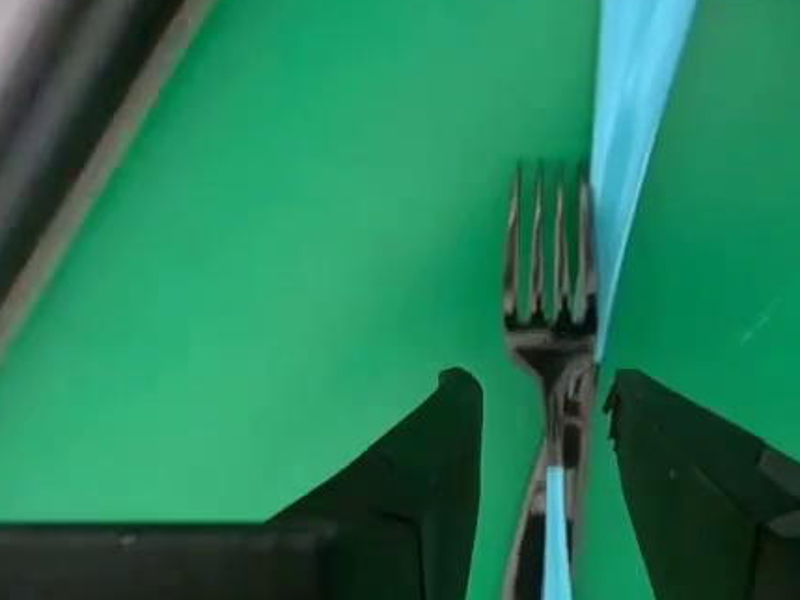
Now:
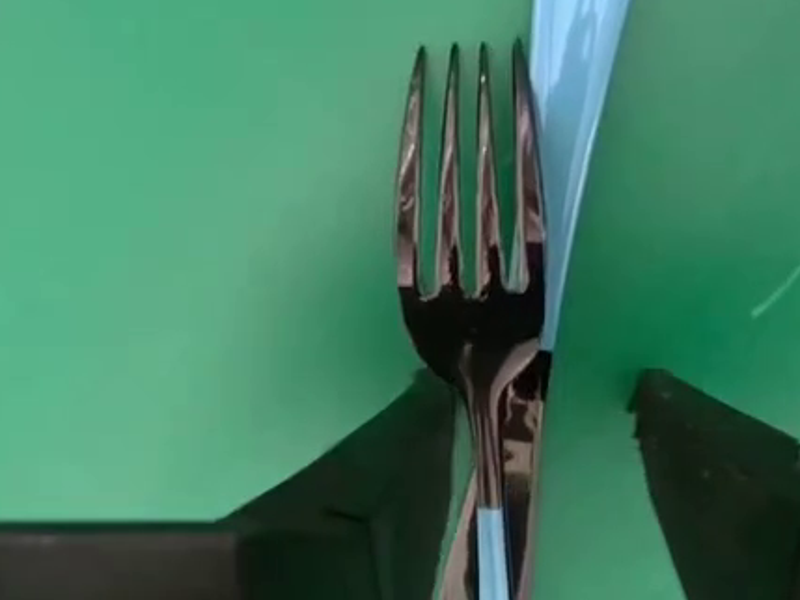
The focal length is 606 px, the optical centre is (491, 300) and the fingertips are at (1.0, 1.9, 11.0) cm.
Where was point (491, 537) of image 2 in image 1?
[555, 493]
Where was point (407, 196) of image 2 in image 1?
[511, 256]
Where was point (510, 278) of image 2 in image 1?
[574, 315]
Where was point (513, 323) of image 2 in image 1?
[576, 337]
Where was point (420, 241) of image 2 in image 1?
[518, 286]
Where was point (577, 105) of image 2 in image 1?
[621, 191]
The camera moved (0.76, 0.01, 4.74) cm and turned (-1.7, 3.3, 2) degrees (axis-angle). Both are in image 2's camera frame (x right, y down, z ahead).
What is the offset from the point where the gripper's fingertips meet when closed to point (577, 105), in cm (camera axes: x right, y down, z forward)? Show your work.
Same point in image 1: (621, 191)
Lens distortion: small
Corrected for the turn = (621, 191) rotated by (1.7, -3.3, -2) degrees = (581, 170)
Disparity in y = 170 - 105 = 65 px
Pixels from centre = 170 - 300 = -130 px
Depth = (focal length * move down - pixels from centre * move ahead) / disparity = (606 * 0.01 - (-130) * 4.74) / 65 = (6.06 - (-616.2)) / 65 = 622.26 / 65 = 9.6 cm
Right of the camera = (x - centre x) * depth / focal length = (577 - 491) * 9.6 / 606 = 1.4 cm
Down from the camera = (y - centre y) * depth / focal length = (105 - 300) * 9.6 / 606 = -3.1 cm
Offset = (right, down, depth) - fingertips = (1.4, -3.1, 9.6) - (1.0, 1.9, 11.0) = (0.4, -5.0, -1.4) cm
Would closing now pinch that exact spot? no
